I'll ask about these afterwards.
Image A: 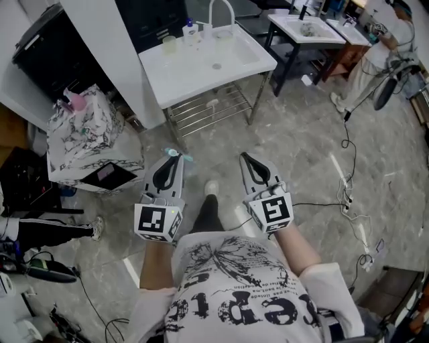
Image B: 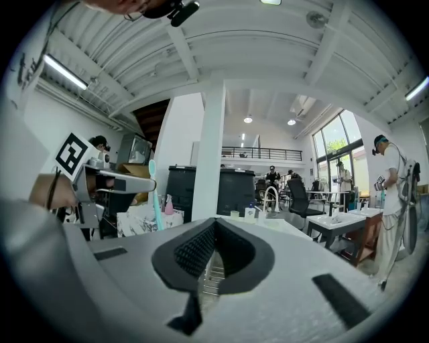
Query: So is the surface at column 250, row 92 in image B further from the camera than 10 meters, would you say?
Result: No
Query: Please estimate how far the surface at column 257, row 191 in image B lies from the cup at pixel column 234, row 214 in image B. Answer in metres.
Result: 3.56 meters
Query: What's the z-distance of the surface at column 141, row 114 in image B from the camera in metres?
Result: 2.19 meters
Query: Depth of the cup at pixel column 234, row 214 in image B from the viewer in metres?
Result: 0.85 meters
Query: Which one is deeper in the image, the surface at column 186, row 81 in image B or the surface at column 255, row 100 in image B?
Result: The surface at column 255, row 100 in image B
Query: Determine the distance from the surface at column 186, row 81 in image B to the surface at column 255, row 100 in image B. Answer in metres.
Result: 5.28 meters
